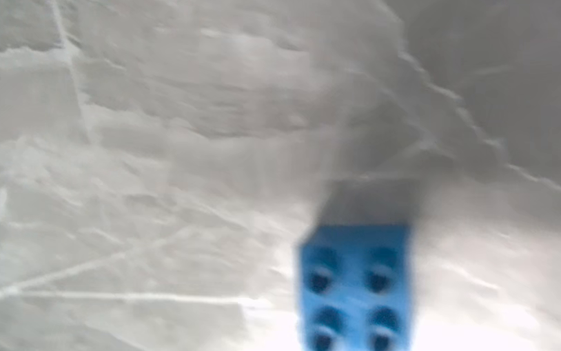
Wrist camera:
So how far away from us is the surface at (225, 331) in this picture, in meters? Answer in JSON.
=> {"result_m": 0.17}
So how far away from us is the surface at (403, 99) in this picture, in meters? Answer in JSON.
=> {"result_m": 0.14}
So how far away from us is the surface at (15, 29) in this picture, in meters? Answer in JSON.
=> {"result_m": 0.17}
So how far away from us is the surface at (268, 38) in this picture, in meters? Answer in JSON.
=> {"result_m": 0.15}
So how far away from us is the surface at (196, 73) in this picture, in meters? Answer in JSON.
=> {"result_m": 0.15}
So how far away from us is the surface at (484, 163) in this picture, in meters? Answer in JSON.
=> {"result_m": 0.13}
